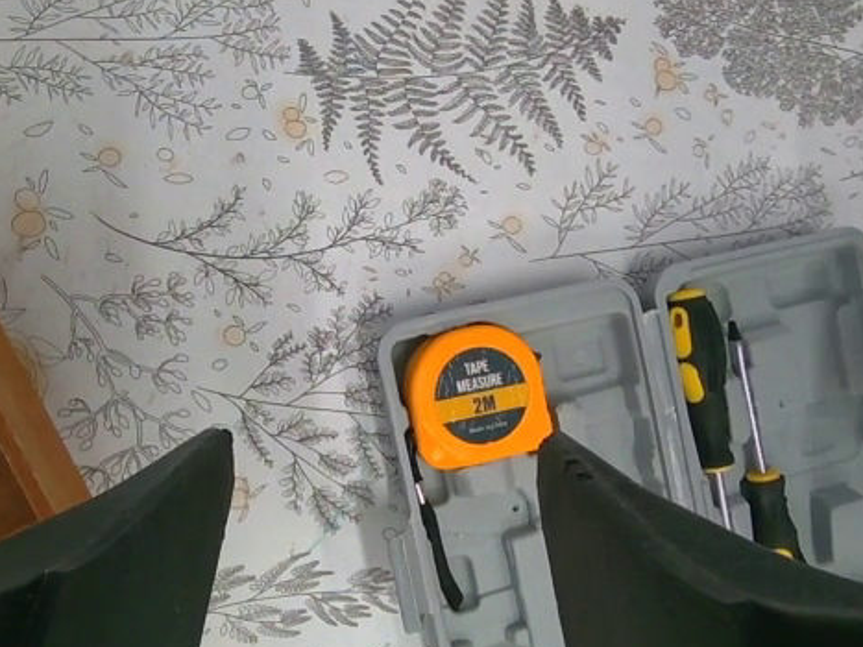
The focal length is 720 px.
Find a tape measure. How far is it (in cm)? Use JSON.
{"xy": [475, 394], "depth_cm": 29.9}
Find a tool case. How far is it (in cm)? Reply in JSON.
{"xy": [804, 296], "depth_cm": 35.1}
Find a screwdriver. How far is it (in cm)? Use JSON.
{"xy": [762, 487], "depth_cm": 33.2}
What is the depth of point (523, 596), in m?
0.313
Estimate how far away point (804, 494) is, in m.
0.352
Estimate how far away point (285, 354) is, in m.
0.310
